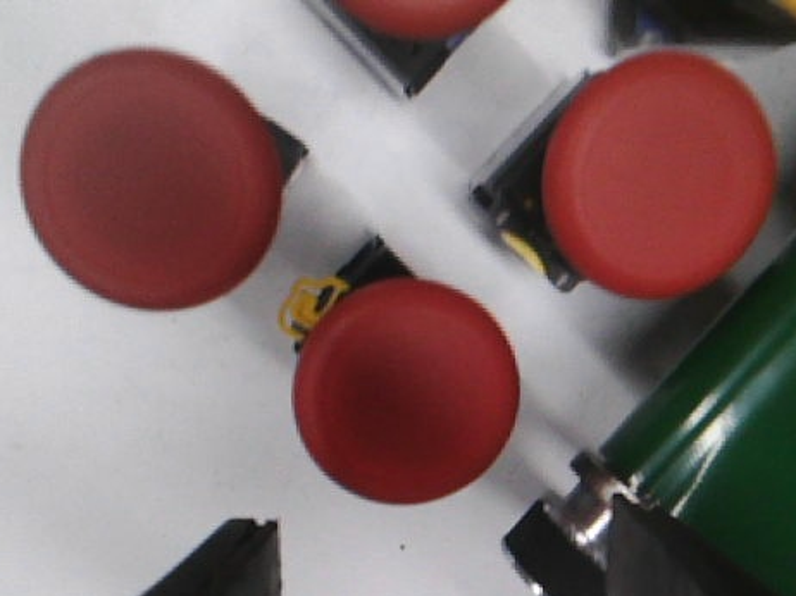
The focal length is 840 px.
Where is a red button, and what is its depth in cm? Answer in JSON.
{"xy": [152, 180], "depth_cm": 12.7}
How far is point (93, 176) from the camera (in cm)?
12.7
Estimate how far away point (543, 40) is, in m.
0.201
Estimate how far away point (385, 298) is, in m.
0.136
